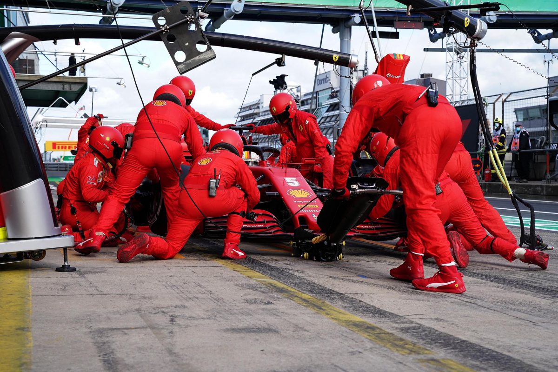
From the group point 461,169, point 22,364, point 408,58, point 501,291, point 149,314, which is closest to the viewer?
point 22,364

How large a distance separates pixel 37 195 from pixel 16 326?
5.16 ft

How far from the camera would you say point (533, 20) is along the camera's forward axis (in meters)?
29.5

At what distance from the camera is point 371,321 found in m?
3.52

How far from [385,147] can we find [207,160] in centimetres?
196

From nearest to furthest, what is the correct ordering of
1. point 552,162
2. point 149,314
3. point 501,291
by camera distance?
point 149,314
point 501,291
point 552,162

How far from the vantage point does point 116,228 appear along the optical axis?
746cm

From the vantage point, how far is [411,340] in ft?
10.3

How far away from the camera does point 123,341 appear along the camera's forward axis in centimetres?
299

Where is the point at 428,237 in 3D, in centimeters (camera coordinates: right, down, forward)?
(116, 40, 456)

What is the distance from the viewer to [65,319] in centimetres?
339

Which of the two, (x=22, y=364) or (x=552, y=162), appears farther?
(x=552, y=162)

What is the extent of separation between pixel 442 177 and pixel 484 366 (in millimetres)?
3236

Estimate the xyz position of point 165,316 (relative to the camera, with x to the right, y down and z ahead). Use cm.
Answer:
(-68, 78, 351)

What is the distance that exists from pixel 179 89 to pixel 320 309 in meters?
4.30

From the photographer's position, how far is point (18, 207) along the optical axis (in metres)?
4.51

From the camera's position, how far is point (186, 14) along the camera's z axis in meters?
5.11

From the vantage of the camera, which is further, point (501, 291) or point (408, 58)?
point (408, 58)

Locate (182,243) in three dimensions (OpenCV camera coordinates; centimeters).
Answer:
(-96, 58, 592)

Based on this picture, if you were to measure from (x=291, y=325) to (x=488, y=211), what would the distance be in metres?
3.38

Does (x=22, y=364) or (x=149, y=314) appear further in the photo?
(x=149, y=314)

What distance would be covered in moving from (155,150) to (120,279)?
6.31 feet

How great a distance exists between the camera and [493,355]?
2895 mm
